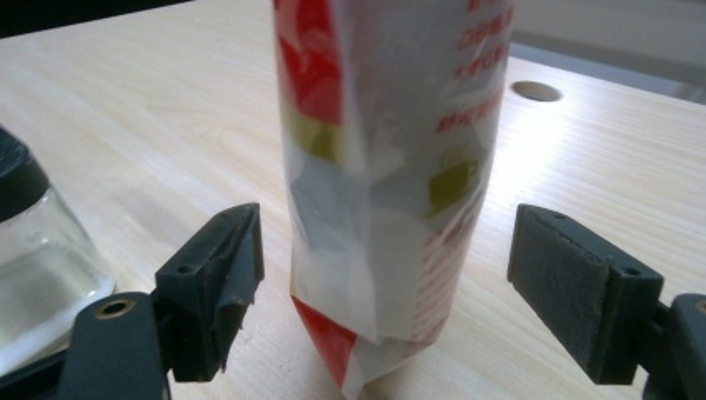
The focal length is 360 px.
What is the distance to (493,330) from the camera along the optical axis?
16.9cm

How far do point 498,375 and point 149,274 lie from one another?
18.0cm

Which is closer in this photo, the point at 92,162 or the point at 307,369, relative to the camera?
the point at 307,369

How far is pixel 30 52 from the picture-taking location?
1.396 ft

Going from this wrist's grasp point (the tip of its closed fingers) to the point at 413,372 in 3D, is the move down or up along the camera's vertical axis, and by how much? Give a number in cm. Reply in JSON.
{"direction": "down", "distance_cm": 6.8}

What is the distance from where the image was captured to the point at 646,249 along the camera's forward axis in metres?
0.20

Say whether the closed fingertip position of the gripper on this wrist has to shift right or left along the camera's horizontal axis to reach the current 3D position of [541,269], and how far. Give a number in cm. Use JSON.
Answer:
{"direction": "right", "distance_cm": 3.6}

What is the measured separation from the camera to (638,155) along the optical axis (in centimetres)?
27.1

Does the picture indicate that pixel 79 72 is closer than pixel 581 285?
No

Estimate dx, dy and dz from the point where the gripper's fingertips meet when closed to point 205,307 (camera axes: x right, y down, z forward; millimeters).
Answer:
(-36, 14, -45)

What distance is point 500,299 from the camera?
182 mm

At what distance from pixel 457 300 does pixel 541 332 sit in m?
0.04

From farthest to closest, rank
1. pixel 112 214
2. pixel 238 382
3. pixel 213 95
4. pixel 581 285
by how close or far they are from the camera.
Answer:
pixel 213 95, pixel 112 214, pixel 238 382, pixel 581 285

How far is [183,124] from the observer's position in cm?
30.7

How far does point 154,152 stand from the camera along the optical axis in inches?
10.95

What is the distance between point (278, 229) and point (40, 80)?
348 millimetres

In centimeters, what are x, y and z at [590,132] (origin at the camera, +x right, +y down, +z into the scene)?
(19.5, -5.5, 29.5)

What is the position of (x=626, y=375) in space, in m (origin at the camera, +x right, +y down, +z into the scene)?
(0.053, 0.034, 0.069)

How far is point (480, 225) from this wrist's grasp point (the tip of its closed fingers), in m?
0.13

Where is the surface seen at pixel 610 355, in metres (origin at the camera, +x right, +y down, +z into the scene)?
(0.049, 0.030, 0.068)

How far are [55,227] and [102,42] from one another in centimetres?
42.2

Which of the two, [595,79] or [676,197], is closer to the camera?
[676,197]

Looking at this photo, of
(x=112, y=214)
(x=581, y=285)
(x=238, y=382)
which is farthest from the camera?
(x=112, y=214)

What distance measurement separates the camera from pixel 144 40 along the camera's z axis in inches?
17.94

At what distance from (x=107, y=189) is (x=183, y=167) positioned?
0.168 ft

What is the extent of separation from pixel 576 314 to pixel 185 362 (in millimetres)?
79

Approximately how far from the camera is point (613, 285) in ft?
0.22
